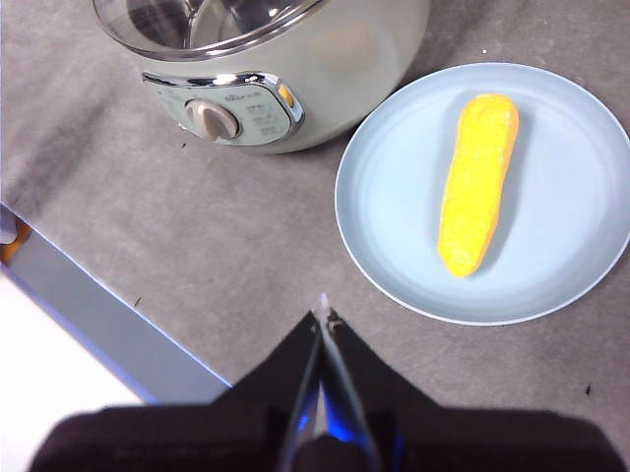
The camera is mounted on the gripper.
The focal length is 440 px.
Query: Guess how far the corn is from the lens. [inches]
Not visible? Then just say "unknown".
Result: approx. 12 inches
Query: Tell me the distance from the camera to the plate located at column 581, row 197. [inches]
Not visible? Then just say "unknown".
Result: approx. 12 inches
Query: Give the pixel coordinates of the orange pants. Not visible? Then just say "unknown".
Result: unknown
Query: Checking: how far is the point at column 89, row 175 from my camera right now? [inches]
Result: approx. 18 inches
Query: What is the distance between the point at column 301, row 353 and the point at column 99, row 359, measured point to point? [inches]
Result: approx. 14 inches
